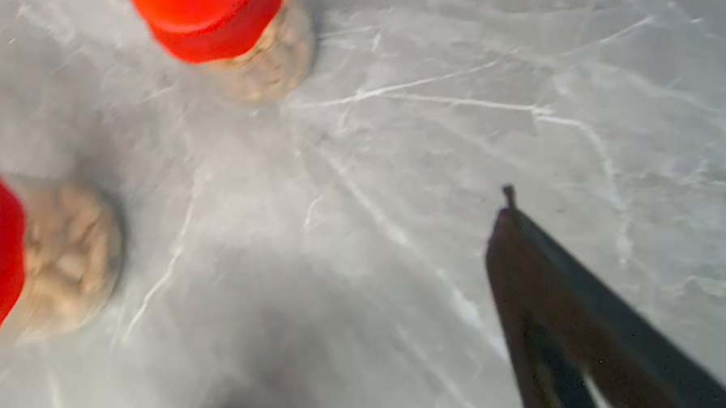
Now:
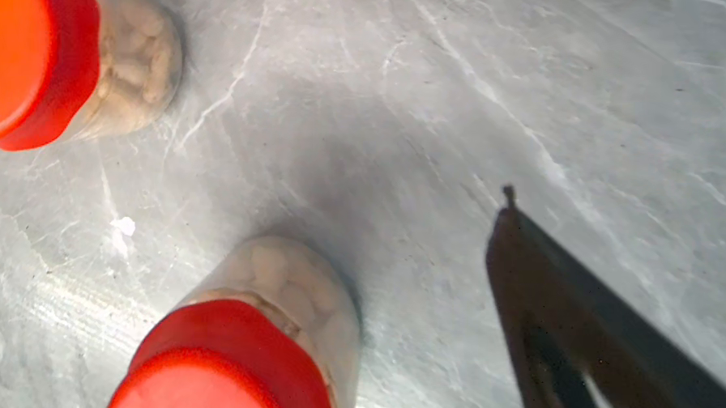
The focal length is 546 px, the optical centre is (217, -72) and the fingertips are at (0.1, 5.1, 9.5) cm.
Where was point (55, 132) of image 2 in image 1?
out of view
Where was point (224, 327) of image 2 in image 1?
out of view
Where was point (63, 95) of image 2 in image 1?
out of view
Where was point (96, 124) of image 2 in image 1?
[38, 325]
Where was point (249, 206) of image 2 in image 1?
[196, 393]
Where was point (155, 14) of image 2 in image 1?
[92, 200]
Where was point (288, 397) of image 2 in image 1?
out of view
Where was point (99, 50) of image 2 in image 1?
[25, 255]
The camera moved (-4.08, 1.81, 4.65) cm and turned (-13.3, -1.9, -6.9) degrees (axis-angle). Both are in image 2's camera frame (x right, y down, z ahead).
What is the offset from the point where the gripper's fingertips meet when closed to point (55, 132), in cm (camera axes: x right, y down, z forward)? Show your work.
Match in image 1: out of view, so can't triangulate
Depth by eye ~ 21.3 cm
Right of the camera ~ -6.3 cm
Down from the camera ~ 7.4 cm
From the fingertips = (right, down, depth) - fingertips = (-6.3, 7.4, 21.3) - (0.1, 5.1, 9.5) = (-6.4, 2.3, 11.8) cm
If I closed now, would that point be between the fingertips? no
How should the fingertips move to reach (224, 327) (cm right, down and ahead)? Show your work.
Match in image 1: out of view, so can't triangulate
Depth by eye ~ 16.7 cm
Right of the camera ~ 0.2 cm
Down from the camera ~ 11.4 cm
From the fingertips = (right, down, depth) - fingertips = (0.2, 11.4, 16.7) - (0.1, 5.1, 9.5) = (0.1, 6.3, 7.2) cm
If I closed now, would that point be between the fingertips? no
